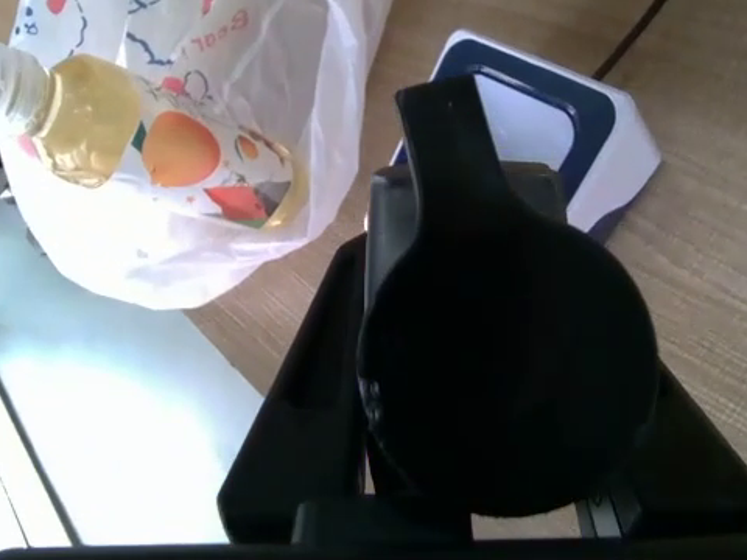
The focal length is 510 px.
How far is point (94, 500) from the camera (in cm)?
154.6
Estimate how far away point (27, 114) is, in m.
0.230
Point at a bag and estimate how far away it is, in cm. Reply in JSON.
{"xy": [268, 59], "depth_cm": 38.0}
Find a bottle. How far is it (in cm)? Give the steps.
Location: (119, 133)
Opposite edges: (109, 187), (153, 84)
Apparent size = √((153 - 109)² + (187 - 84)²) = 112 px
Actual size ≈ 5.9 cm
Distance from the camera = focal length · actual size / apparent size = 510 · 5.9 / 112 = 26.9 cm
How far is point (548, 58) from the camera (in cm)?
26.8
